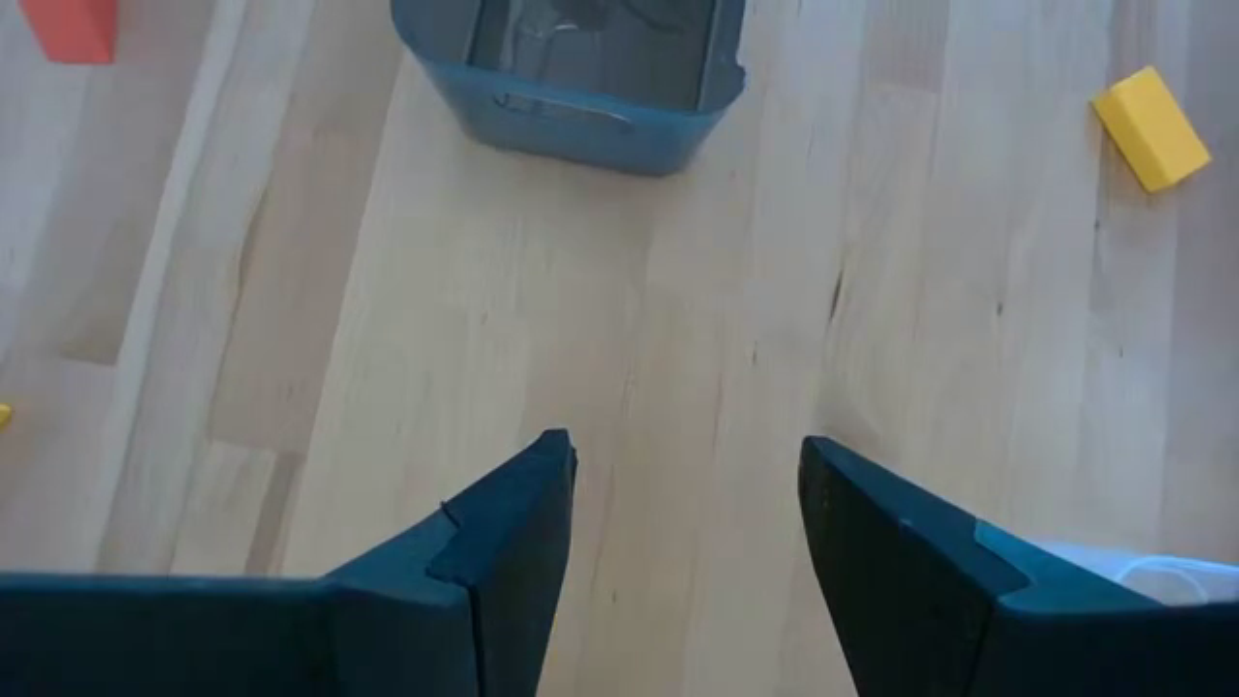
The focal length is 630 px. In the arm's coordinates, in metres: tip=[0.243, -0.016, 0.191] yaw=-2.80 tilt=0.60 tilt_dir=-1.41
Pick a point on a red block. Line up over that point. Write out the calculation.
Red block: pixel (84, 39)
Where the gripper would land: (600, 493)
Error right in the image: about -0.253 m
Error up in the image: about 0.214 m
Image right, in the arm's axes = (cos(yaw), sin(yaw)) = (cos(-2.80), sin(-2.80)) = (-0.942, -0.335)
Image up, in the arm's axes = (-sin(yaw), cos(yaw)) = (0.335, -0.942)
Move = error right * image right + error up * image up = -0.253 * (-0.942, -0.335) + 0.214 * (0.335, -0.942) = (0.310, -0.117) m
Goal = tip + move = (0.243, -0.016) + (0.310, -0.117) = (0.553, -0.133) m
Length of the move = sqrt(0.310^2 + (-0.117)^2) = 0.331 m
Lined up to begin with (within 0.02 m)? 0.331 >= 0.02, so no
